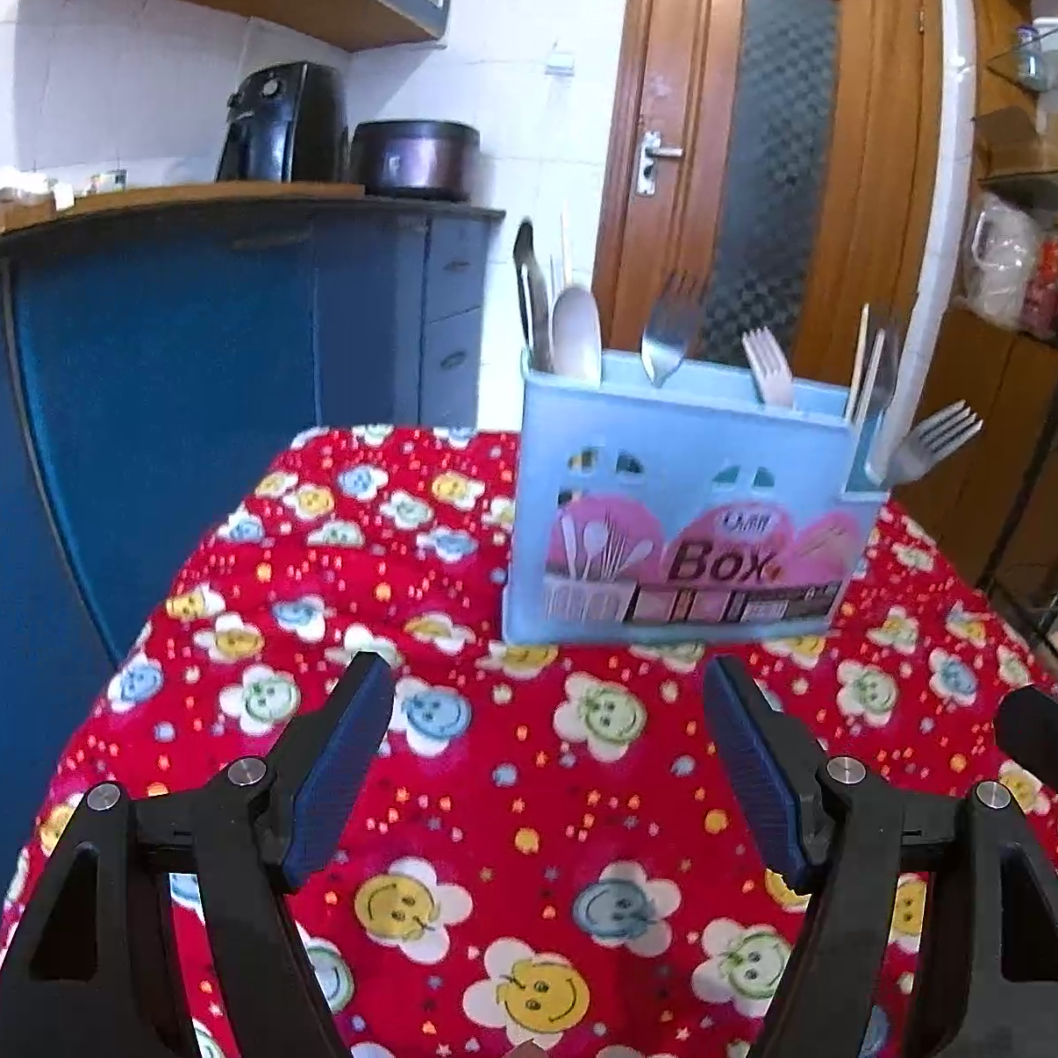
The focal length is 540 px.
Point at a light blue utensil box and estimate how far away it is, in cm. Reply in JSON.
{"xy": [687, 515], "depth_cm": 22.5}
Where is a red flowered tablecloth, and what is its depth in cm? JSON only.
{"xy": [529, 796], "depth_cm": 19.2}
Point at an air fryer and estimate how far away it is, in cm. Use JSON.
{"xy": [288, 125], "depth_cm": 66.9}
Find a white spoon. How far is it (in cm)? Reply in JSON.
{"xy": [577, 335], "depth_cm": 23.8}
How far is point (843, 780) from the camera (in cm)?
6.9
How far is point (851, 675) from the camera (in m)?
0.25
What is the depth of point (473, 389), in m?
1.49
